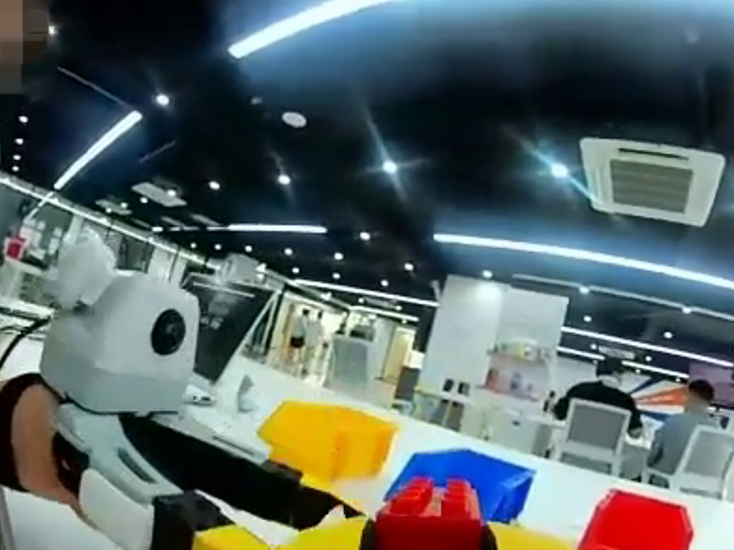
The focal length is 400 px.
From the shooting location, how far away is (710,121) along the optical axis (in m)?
1.60

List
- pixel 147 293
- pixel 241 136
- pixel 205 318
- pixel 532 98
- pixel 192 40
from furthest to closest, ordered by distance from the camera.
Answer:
1. pixel 241 136
2. pixel 192 40
3. pixel 532 98
4. pixel 205 318
5. pixel 147 293

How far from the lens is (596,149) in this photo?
2060 mm

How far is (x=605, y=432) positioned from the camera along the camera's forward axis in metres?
2.15

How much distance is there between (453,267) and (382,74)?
10.127 feet

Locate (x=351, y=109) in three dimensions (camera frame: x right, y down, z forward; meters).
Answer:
(-0.156, -1.343, 3.023)

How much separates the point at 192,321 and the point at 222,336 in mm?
596

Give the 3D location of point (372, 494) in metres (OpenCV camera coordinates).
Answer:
(0.000, 0.272, 0.441)

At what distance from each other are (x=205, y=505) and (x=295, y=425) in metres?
0.39

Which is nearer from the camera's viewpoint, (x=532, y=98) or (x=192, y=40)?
(x=532, y=98)

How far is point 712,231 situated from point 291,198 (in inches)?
180.78

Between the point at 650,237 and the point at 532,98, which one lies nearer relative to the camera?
the point at 532,98

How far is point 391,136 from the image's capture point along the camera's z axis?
320.5cm

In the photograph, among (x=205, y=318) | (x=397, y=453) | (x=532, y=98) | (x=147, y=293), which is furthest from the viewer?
(x=532, y=98)

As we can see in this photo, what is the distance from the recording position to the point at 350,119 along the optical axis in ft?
10.34

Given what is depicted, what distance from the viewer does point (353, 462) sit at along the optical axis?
1.582ft

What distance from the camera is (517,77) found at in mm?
2149

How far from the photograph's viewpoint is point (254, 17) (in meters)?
2.19

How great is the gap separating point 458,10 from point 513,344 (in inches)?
132.66

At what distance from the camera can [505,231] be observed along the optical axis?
4.09 metres

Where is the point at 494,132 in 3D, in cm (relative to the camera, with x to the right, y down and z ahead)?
(90.6, -109.7, 272.7)

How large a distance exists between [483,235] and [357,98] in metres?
2.21
